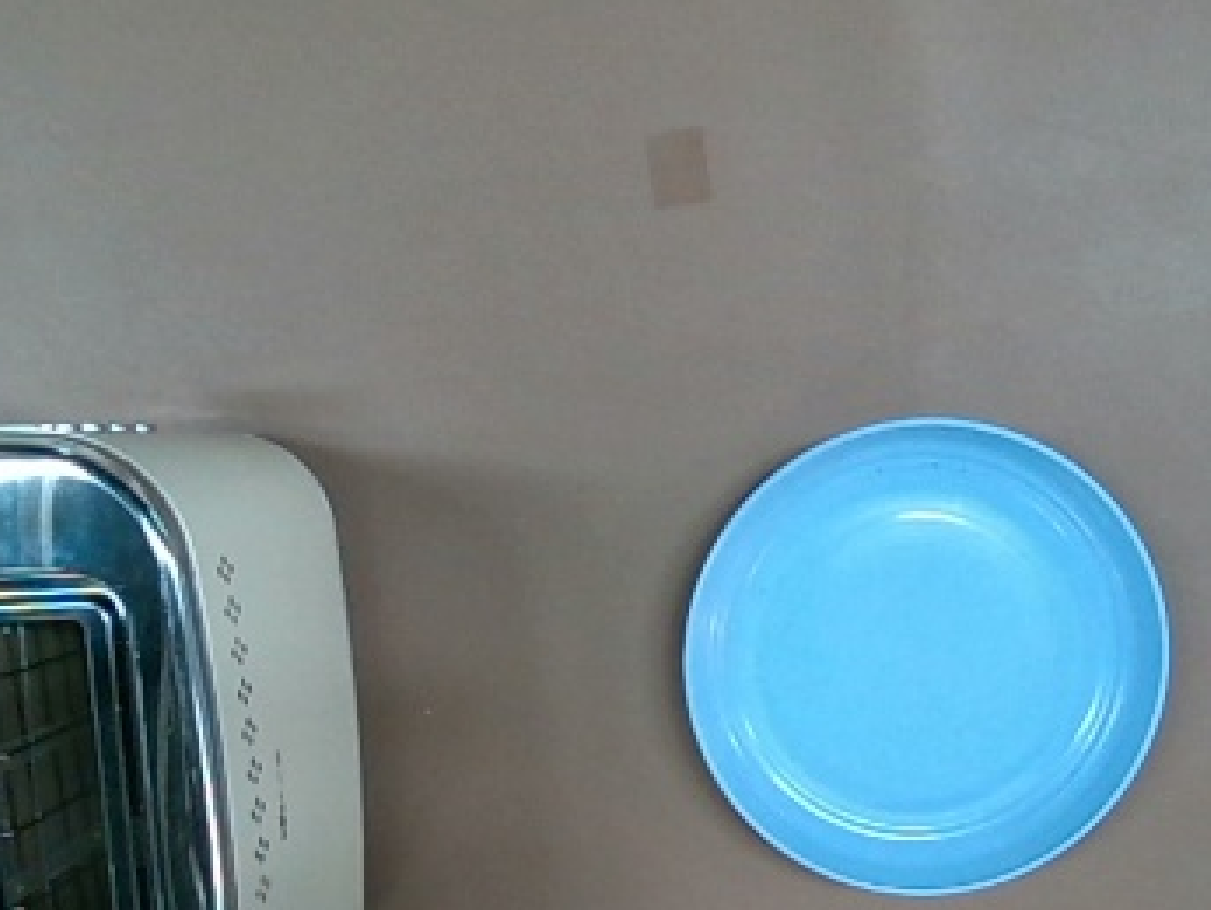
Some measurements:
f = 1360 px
Operator: Sorting detections by x ascending, would the toaster come after or before an object sitting exactly at the image centre?
Robot: Before
Operator: Panning which way, right or left, would carry the toaster out of view before it ever reaches the centre?
Robot: Right
Operator: Suppose the blue plate located at 929,656 gets flicked horizontally so it crosses the whole picture before leaving. Does it go left or right?
Robot: Left
Operator: If this picture were projected onto a translucent screen, which side would the blue plate located at 929,656 be on for someone watching from behind it: left or right?
Robot: Left
